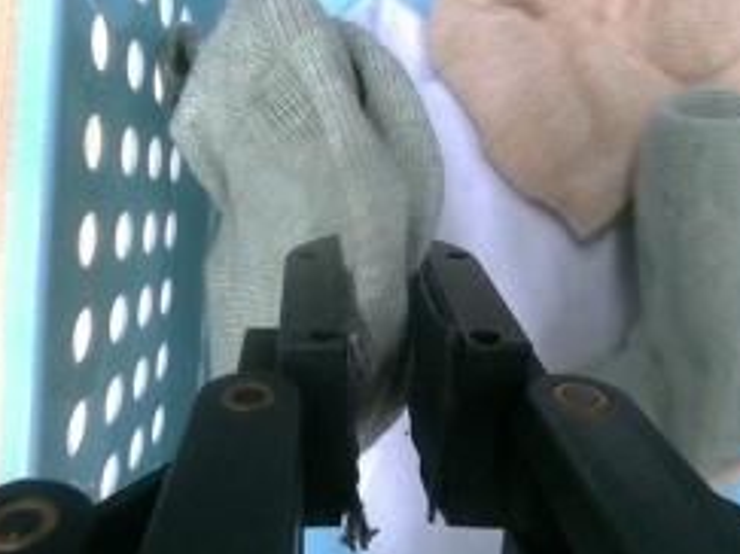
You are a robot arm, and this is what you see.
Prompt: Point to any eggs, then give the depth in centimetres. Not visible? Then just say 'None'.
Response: None

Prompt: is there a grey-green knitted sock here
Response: Yep.

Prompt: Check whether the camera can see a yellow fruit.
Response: Nope.

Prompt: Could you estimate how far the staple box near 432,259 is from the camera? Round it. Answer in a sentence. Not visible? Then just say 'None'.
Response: None

